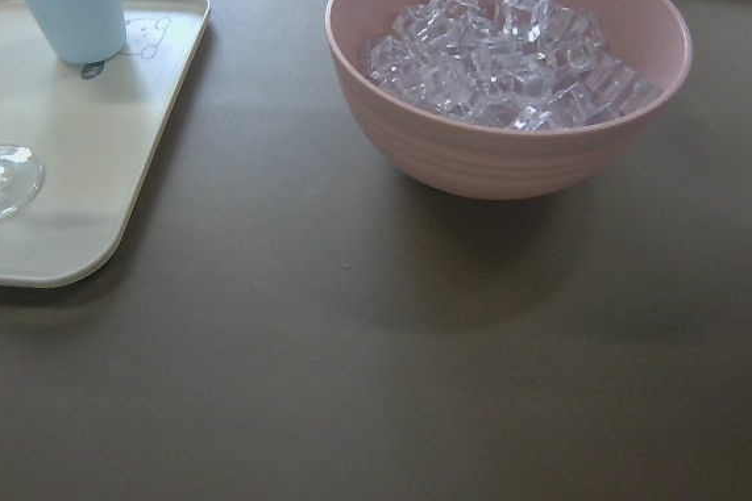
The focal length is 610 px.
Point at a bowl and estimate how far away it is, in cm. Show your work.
Pixel: (457, 157)
Edge pixels: (335, 67), (689, 67)
Size in the image = 689 − 335 = 354 px
True size ≈ 19.3 cm
Distance = focal length × true size / size in the image = 610 × 19.3 / 354 = 33.3 cm
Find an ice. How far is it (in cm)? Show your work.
Pixel: (516, 61)
Edge pixels: (376, 40), (636, 73)
Size in the image = √((636 − 376)² + (73 − 40)²) = 262 px
True size ≈ 16.3 cm
Distance = focal length × true size / size in the image = 610 × 16.3 / 262 = 38.0 cm
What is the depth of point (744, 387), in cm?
30.8
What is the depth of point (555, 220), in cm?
38.2
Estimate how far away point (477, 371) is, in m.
0.32
